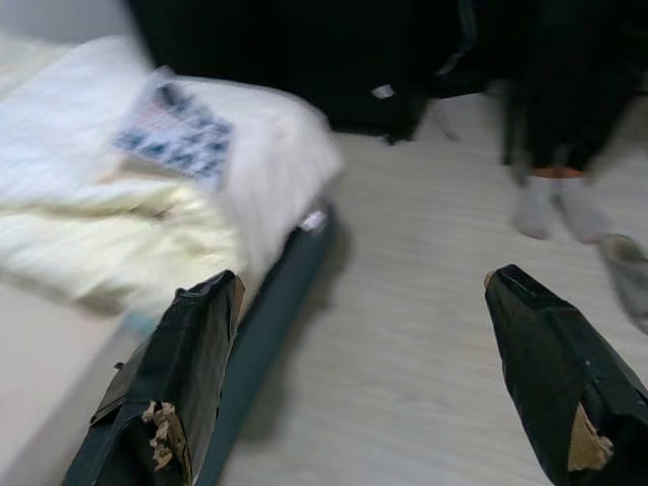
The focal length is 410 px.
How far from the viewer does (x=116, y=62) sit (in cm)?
82.2

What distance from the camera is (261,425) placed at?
82.7 centimetres

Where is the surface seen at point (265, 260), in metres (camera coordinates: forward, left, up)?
(0.614, 0.088, -0.036)

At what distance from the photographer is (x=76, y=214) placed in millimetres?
505

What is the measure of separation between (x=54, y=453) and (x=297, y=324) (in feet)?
1.95

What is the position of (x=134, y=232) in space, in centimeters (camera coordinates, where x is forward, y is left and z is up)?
(48.5, 22.6, 0.5)

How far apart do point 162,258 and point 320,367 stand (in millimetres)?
524

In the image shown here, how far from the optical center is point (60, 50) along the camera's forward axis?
102.2 cm

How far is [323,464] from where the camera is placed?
0.78m

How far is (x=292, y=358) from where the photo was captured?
2.973ft

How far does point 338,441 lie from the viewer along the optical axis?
797 millimetres

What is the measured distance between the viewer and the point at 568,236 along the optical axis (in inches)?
41.50

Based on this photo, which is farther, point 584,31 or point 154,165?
point 584,31

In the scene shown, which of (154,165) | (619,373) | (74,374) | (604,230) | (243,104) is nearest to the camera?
(619,373)

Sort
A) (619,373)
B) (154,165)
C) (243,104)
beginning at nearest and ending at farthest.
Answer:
(619,373)
(154,165)
(243,104)

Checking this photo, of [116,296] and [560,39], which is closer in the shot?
[116,296]

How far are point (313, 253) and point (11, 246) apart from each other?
1.909 ft

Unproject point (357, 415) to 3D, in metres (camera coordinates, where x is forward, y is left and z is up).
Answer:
(0.819, -0.065, -0.357)

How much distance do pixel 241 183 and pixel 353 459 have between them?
1.825 feet

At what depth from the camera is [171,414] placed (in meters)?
0.06

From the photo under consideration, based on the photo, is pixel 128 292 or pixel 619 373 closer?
pixel 619 373

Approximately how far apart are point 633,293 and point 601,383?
1015mm

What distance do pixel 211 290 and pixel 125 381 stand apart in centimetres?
2.8
